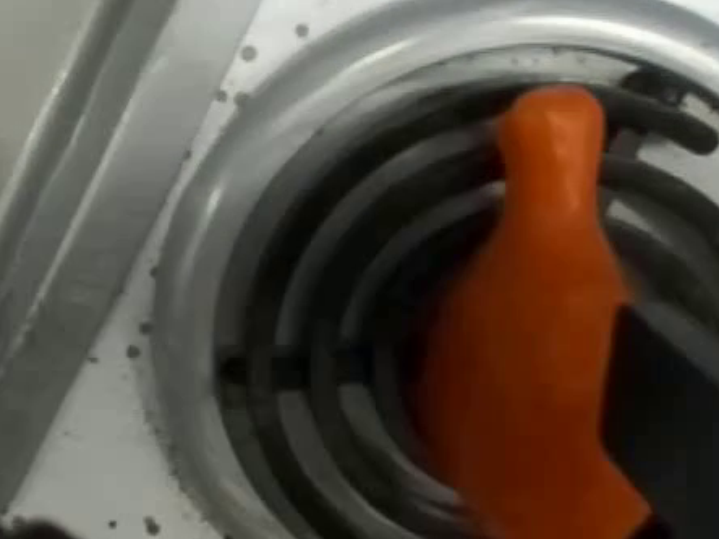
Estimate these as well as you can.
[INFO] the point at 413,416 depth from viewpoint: 233 mm
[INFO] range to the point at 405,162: 218 mm
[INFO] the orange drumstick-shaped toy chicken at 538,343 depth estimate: 211 mm
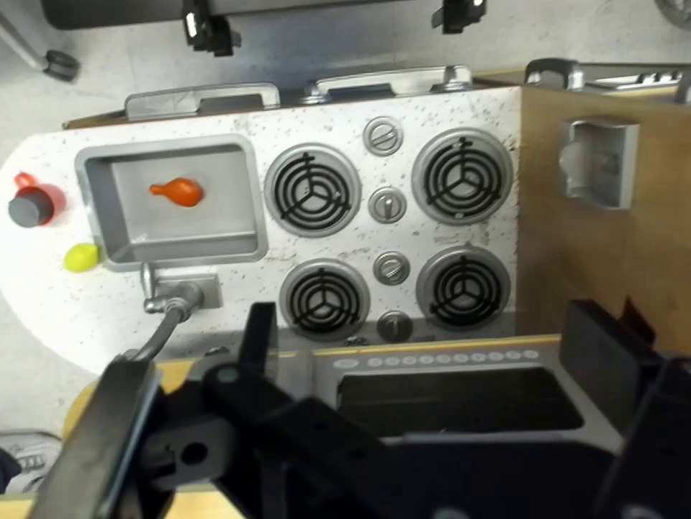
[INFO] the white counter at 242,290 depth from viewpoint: 780 mm
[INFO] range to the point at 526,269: 729 mm
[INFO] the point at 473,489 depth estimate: 82 mm
